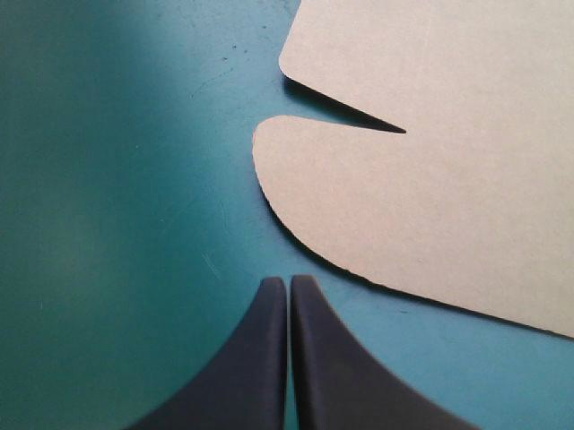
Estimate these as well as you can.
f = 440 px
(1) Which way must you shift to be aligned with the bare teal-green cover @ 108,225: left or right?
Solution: It's left for the bare teal-green cover @ 108,225.
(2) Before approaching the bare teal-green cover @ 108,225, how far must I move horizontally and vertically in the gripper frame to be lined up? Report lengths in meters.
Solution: Move the gripper 0.110 m left and 0.047 m down.
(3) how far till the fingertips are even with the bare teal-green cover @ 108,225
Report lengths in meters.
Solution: About 0.156 m.
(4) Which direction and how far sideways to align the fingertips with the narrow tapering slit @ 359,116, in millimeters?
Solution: Should be 51 mm right.
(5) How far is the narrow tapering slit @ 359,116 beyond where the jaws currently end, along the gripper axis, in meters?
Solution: 0.198 m forward.
